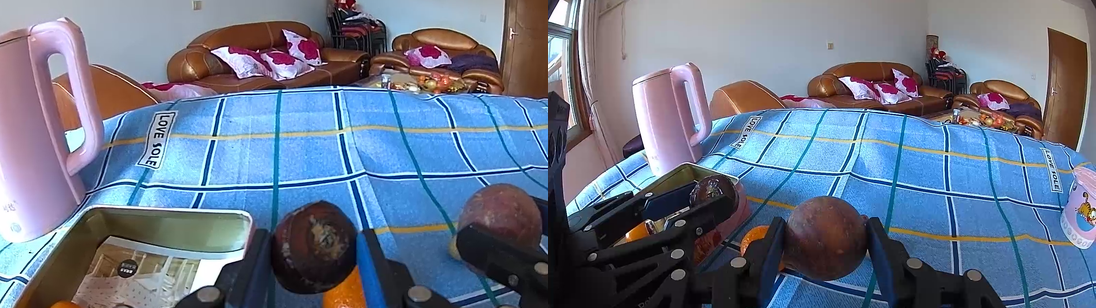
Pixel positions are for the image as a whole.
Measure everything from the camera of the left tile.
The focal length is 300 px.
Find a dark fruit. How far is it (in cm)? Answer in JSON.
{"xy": [314, 254], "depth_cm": 11.3}
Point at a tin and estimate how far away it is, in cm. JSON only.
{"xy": [167, 216], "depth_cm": 20.2}
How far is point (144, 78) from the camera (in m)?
2.080
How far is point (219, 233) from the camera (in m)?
0.205
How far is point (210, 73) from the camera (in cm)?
216.4
